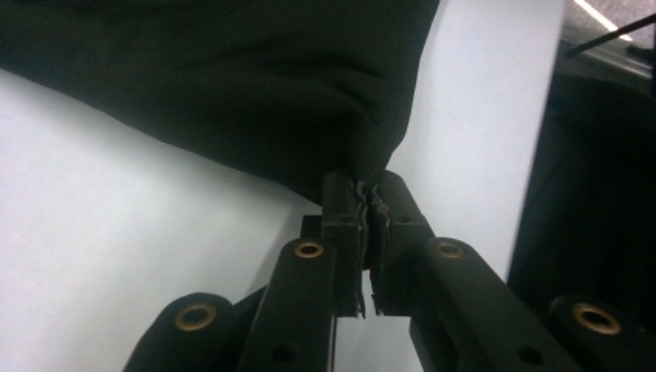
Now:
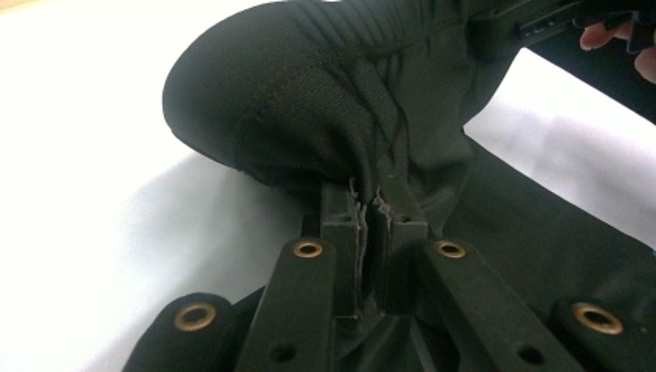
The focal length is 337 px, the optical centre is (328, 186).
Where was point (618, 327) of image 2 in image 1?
on the gripper
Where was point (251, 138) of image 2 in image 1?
moved
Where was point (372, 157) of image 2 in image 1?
moved
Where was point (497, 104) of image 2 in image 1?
out of view
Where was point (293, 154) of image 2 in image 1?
moved
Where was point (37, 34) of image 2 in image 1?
out of view
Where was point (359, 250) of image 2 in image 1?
on the gripper
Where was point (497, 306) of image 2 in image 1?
on the gripper
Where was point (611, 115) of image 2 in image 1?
out of view
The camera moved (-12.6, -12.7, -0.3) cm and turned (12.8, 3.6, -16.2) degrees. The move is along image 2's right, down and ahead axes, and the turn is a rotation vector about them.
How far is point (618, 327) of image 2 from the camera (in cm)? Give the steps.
Match in image 1: it moves with the camera, so can't triangulate
Depth by eye ~ 5.4 cm
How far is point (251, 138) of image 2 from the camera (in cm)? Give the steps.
Match in image 1: it moved, so can't triangulate
Depth by eye ~ 9.8 cm
